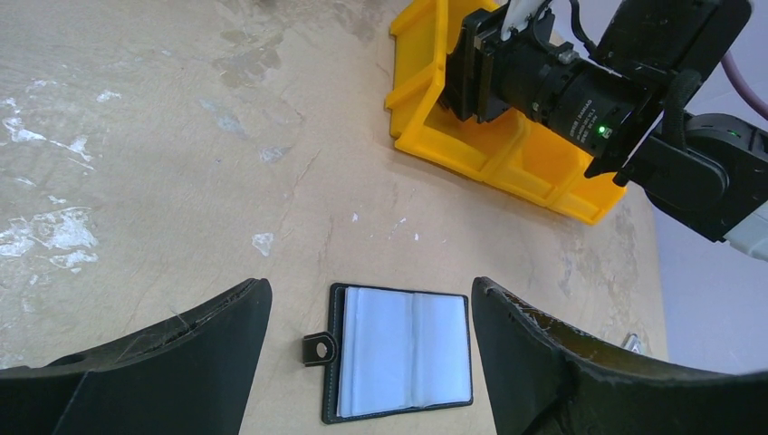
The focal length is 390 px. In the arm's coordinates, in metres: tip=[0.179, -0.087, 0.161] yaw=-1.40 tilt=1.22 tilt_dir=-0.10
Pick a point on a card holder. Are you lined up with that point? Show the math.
Card holder: pixel (326, 358)
Where the gripper would land if it went straight down: (242, 310)
Gap right in the image ≈ 0.051 m
Gap up in the image ≈ -0.030 m
Image right, in the arm's axes = (cos(yaw), sin(yaw)) = (cos(-1.40), sin(-1.40)) = (0.170, -0.985)
Image up, in the arm's axes = (-sin(yaw), cos(yaw)) = (0.985, 0.170)
Move = gap right · image right + gap up · image up = 0.051 · (0.170, -0.985) + (-0.030) · (0.985, 0.170) = (-0.021, -0.055) m
New position = tip + move = (0.179, -0.087) + (-0.021, -0.055) = (0.158, -0.142) m
Distance to move = √((-0.021)² + (-0.055)²) = 0.059 m
Lined up (within 0.02 m)? 0.059 ≥ 0.02, so no
